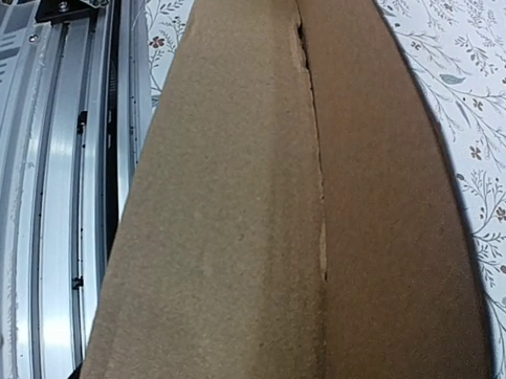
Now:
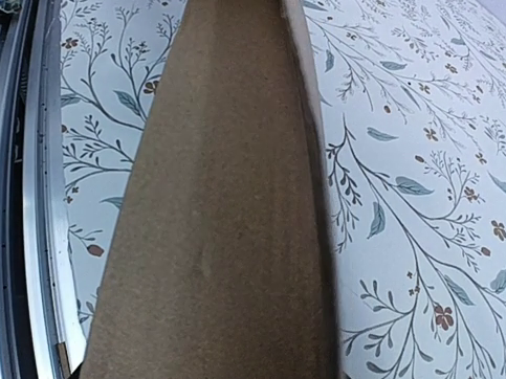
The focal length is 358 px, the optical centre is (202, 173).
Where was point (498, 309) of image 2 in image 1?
[504, 323]
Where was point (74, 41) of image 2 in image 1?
[161, 40]
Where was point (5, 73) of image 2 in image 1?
[98, 70]
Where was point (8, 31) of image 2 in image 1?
[97, 25]
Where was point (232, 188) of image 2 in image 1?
moved
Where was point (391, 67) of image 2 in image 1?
[449, 81]
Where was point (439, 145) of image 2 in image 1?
[481, 164]
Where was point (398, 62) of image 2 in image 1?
[457, 75]
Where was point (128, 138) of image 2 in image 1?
hidden
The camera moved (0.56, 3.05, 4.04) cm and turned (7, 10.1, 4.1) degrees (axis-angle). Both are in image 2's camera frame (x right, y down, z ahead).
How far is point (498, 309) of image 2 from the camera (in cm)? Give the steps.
Same point in image 1: (504, 323)
Lens distortion: too large to triangulate
Estimated depth ~ 16.2 cm
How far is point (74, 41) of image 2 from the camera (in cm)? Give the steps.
Same point in image 1: (161, 40)
Lens distortion: too large to triangulate
Estimated depth ~ 26.6 cm
